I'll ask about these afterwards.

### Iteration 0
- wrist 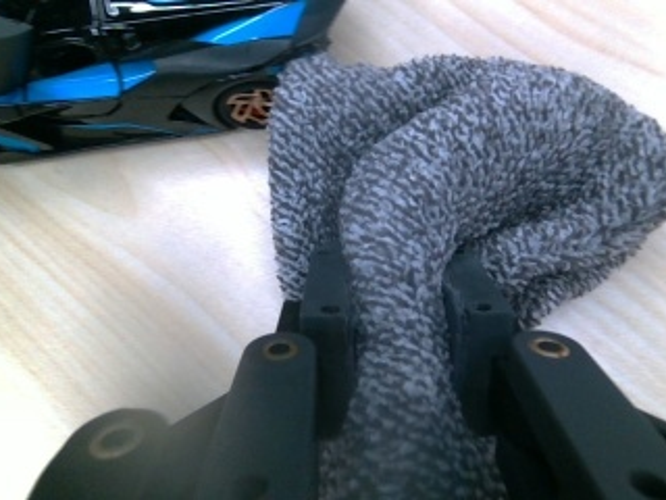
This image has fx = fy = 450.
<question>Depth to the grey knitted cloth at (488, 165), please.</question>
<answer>7.9 centimeters</answer>

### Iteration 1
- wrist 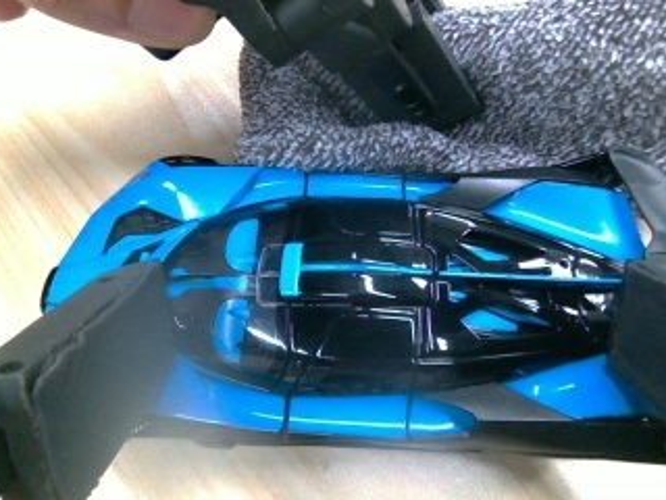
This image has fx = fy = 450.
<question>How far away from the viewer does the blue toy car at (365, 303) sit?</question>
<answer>9.5 centimeters</answer>
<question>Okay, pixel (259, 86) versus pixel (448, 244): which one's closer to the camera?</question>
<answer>Pixel (448, 244)</answer>
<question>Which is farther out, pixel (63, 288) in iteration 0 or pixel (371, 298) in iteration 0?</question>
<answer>Pixel (63, 288) in iteration 0</answer>
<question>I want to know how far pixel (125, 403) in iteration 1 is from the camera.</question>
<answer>7.2 centimeters</answer>
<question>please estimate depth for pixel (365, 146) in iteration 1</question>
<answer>11.6 centimeters</answer>
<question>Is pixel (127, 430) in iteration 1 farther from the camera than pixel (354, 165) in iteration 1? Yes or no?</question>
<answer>No</answer>
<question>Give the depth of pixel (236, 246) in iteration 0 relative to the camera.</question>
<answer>12.8 centimeters</answer>
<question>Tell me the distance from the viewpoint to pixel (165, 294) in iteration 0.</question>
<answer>12.6 centimeters</answer>
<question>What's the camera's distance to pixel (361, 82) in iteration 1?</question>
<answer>10.6 centimeters</answer>
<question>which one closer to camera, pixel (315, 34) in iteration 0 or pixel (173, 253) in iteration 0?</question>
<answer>Pixel (315, 34) in iteration 0</answer>
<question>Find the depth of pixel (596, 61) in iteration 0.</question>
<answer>13.5 centimeters</answer>
